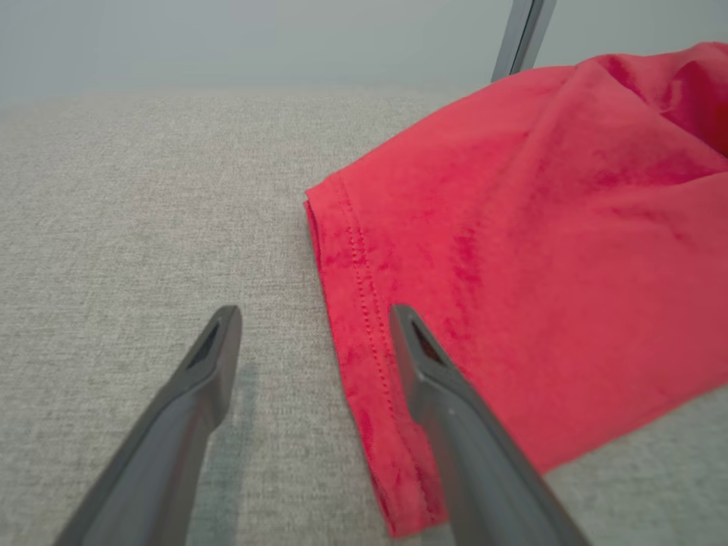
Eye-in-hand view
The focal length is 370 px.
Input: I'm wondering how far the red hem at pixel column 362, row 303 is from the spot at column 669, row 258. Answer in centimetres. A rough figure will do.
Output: They're about 12 cm apart.
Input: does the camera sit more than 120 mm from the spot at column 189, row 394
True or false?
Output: False.
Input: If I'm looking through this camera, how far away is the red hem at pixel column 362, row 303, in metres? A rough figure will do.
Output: That's 0.13 m.
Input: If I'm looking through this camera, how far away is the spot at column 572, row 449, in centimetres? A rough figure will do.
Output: The spot at column 572, row 449 sits about 11 cm away.
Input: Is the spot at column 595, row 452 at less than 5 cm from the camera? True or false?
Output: False.
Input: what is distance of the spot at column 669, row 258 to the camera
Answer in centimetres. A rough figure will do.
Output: I'd say 15 cm.
